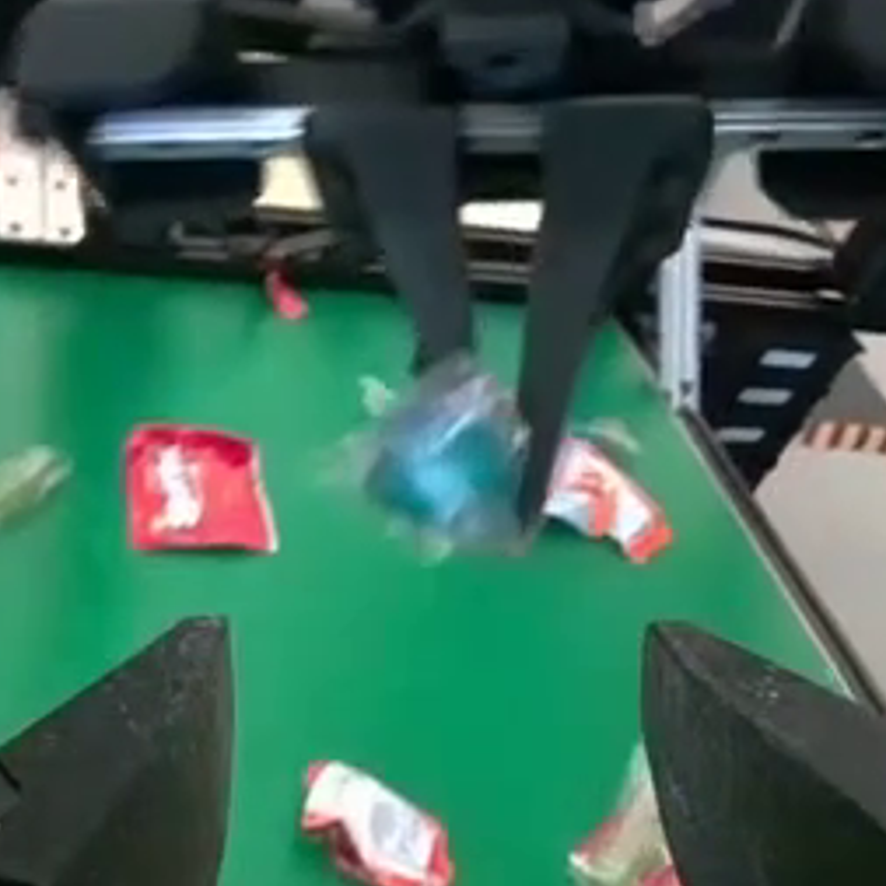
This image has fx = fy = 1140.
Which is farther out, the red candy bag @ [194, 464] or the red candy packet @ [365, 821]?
The red candy bag.

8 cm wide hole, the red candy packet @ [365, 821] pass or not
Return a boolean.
True

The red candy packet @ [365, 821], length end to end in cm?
7.0 cm.

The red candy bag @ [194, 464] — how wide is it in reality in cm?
7.0 cm.

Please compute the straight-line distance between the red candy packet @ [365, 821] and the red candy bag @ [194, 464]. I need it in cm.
22.4 cm.

